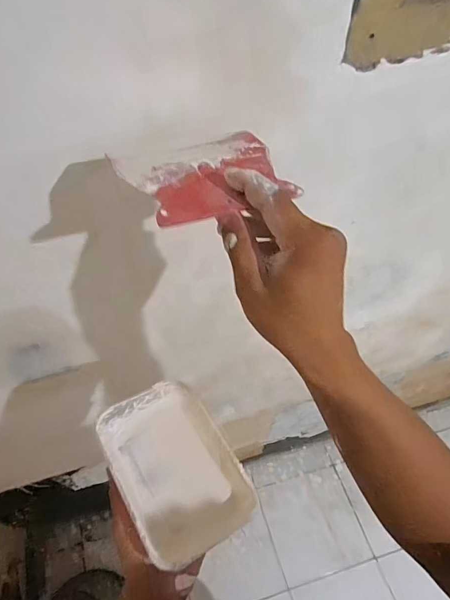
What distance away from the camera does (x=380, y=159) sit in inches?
18.40

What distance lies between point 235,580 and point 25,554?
0.606m

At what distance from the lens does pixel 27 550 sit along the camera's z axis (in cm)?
107.0

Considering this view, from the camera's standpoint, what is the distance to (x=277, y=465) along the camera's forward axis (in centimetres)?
134.0

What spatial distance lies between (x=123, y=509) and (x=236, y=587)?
1.007 meters

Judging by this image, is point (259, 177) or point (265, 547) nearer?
point (259, 177)

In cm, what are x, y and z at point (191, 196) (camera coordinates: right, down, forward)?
(-2.3, -7.2, 27.4)

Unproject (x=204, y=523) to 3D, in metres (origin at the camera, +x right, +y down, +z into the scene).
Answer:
(-0.021, 0.225, 0.386)

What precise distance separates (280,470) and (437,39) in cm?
126.7

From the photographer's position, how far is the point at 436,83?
0.422 m

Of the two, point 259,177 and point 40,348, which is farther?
point 40,348

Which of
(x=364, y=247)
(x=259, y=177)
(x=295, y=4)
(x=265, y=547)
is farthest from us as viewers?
(x=265, y=547)

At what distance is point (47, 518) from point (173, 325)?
3.148ft

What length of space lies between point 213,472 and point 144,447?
3.22 inches

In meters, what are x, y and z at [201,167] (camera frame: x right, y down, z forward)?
(-0.018, -0.099, 0.299)

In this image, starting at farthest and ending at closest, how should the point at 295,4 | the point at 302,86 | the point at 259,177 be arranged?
the point at 302,86
the point at 295,4
the point at 259,177

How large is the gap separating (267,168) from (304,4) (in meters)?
0.143

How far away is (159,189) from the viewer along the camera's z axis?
0.904 ft

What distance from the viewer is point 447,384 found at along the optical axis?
4.228ft

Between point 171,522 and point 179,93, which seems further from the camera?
point 171,522

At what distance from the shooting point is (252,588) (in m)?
1.137

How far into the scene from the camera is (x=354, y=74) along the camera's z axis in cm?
37.9

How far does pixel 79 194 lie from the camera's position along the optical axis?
382 mm
